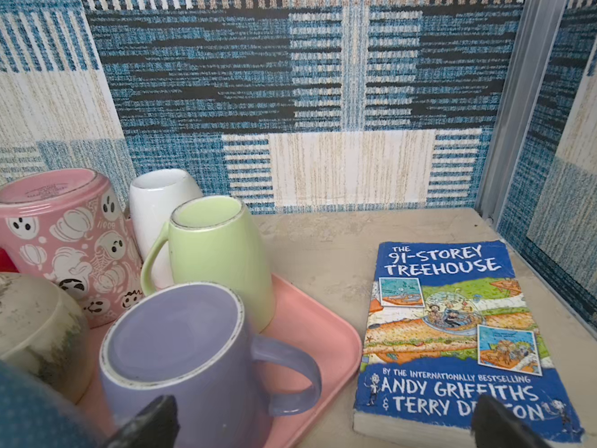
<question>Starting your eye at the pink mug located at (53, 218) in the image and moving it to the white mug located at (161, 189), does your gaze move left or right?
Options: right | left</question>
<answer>right</answer>
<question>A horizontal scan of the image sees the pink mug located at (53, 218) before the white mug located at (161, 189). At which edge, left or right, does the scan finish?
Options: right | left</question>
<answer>right</answer>
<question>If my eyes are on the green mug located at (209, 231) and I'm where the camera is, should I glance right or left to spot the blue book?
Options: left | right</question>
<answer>right</answer>
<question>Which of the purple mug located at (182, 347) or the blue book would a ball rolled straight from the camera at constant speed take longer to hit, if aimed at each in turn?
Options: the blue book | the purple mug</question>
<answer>the blue book</answer>
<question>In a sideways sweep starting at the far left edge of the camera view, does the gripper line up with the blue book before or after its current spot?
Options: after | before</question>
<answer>after</answer>
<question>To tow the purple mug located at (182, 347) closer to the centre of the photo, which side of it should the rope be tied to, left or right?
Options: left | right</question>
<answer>right</answer>
